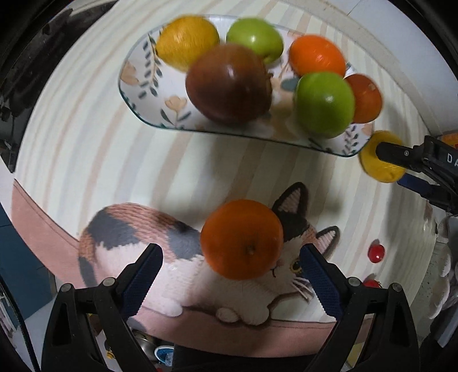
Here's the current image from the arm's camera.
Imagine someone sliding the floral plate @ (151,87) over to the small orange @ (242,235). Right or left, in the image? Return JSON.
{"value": "right"}
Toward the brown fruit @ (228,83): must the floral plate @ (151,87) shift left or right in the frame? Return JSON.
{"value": "right"}
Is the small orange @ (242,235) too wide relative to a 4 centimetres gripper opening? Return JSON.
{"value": true}
